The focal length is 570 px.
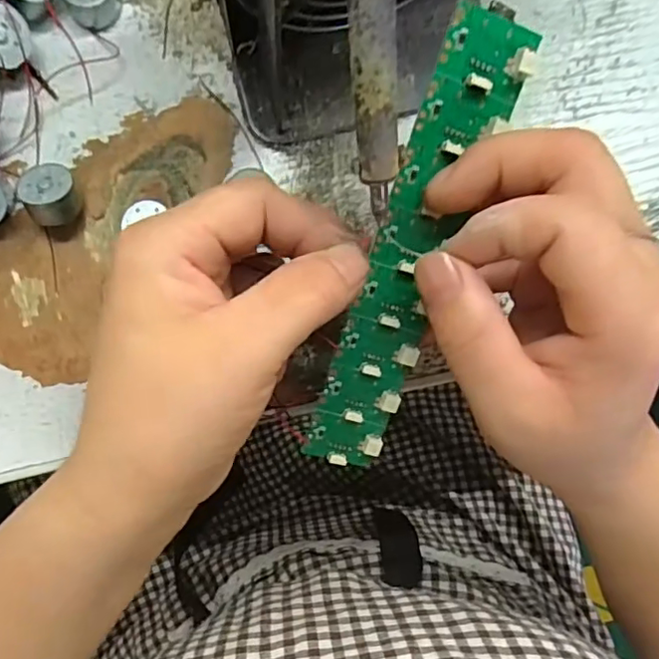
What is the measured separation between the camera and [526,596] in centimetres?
34.8

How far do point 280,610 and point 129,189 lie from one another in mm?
205

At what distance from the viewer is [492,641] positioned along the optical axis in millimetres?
215

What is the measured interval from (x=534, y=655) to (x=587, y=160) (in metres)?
0.177

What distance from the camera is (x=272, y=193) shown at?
0.187m

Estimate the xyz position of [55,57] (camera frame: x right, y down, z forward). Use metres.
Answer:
(-0.123, -0.116, 0.271)

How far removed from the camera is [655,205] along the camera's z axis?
27.9 cm

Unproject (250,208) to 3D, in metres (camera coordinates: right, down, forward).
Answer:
(-0.025, -0.035, 0.183)

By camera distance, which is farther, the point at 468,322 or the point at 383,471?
the point at 383,471

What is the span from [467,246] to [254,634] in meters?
0.178

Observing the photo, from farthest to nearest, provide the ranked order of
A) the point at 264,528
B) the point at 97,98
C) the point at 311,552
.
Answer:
the point at 264,528
the point at 311,552
the point at 97,98

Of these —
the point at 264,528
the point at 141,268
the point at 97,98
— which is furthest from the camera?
the point at 264,528

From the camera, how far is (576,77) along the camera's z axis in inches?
11.21

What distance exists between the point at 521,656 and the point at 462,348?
12.6cm

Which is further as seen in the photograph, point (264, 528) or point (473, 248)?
point (264, 528)

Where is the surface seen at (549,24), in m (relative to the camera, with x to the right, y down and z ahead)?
(0.095, -0.129, 0.287)

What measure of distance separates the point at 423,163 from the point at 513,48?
41 millimetres

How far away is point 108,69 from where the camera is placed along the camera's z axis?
27.2cm

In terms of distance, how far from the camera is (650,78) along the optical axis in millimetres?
287

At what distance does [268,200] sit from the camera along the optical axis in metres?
0.186

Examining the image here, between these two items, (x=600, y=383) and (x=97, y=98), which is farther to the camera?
(x=97, y=98)

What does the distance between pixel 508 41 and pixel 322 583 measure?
0.231 meters

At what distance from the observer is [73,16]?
0.272 meters
